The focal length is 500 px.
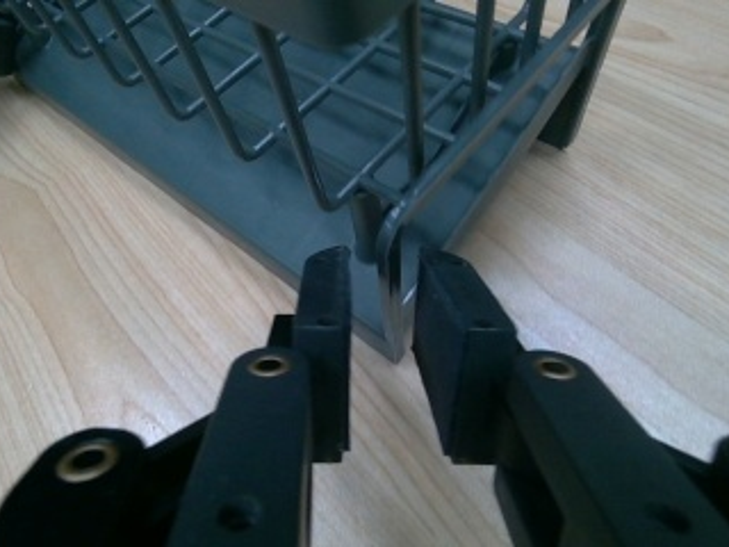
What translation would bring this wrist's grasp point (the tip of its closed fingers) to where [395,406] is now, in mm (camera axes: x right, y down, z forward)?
(4, 28, 16)

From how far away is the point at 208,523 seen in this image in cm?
4.4

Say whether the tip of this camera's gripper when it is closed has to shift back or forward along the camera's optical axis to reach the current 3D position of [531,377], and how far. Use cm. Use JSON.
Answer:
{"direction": "back", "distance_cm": 4.6}

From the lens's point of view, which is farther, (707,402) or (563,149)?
(563,149)

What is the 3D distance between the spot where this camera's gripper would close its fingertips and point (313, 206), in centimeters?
3.8

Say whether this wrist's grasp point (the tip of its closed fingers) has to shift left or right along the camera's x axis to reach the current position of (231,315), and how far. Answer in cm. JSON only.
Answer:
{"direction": "left", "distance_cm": 4.4}

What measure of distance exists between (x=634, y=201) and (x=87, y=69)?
0.667 ft

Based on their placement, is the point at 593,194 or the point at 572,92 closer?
the point at 572,92

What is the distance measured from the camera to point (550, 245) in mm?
147

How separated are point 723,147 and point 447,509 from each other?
138mm

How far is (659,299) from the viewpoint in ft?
0.441

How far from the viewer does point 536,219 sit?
152 mm

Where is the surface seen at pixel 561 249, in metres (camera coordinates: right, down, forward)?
(0.057, -0.007, 0.146)

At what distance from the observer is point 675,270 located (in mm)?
138

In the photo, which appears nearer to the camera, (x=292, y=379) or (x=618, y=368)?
(x=292, y=379)

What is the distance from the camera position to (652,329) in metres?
0.131

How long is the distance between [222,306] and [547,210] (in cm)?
10.4

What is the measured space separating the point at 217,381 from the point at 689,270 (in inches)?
5.26

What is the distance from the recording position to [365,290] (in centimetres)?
11.9

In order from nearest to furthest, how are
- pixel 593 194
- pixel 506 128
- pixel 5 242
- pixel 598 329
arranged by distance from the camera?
pixel 506 128 → pixel 598 329 → pixel 593 194 → pixel 5 242

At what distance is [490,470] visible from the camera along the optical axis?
11.8 cm

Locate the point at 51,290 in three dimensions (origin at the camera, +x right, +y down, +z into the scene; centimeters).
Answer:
(-10.7, 0.6, 16.3)

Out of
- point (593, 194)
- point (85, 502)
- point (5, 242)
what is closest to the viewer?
point (85, 502)

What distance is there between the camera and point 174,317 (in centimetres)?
15.1

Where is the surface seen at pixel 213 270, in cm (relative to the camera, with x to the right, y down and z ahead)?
(-4.9, -0.1, 15.8)

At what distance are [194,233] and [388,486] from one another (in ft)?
0.336

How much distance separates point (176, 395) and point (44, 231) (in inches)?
3.61
